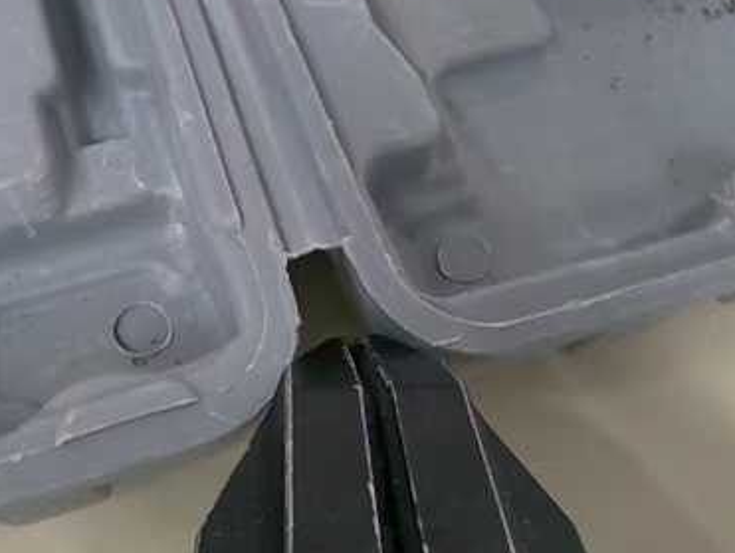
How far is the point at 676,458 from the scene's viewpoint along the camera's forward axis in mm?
109

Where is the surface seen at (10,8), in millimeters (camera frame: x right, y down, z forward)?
(-52, -39, 110)

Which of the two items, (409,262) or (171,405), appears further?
(409,262)

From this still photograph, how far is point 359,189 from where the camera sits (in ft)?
0.34

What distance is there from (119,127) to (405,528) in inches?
2.88

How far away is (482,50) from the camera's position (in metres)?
0.12

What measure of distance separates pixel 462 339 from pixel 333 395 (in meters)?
0.02

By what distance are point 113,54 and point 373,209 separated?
1.72 inches

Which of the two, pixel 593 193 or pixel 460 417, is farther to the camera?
pixel 593 193

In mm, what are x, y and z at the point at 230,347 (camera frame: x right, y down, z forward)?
(-15, 8, 84)

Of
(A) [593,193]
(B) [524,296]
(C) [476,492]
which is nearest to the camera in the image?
(C) [476,492]

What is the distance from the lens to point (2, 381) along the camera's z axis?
9.8 cm

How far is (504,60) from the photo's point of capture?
0.13 metres

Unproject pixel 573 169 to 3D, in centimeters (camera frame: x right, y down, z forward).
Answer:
(3.0, -1.6, 12.1)

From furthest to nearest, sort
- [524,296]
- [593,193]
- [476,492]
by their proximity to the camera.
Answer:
1. [593,193]
2. [524,296]
3. [476,492]

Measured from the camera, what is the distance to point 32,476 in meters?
0.07

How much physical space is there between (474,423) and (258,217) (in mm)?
37

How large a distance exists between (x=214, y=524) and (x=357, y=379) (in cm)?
2.3

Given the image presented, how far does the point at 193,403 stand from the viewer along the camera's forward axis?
81mm

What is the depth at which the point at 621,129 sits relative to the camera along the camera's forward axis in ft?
0.41

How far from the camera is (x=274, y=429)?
0.234 feet

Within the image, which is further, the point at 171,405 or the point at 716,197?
the point at 716,197

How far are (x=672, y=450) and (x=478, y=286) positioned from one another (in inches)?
1.36
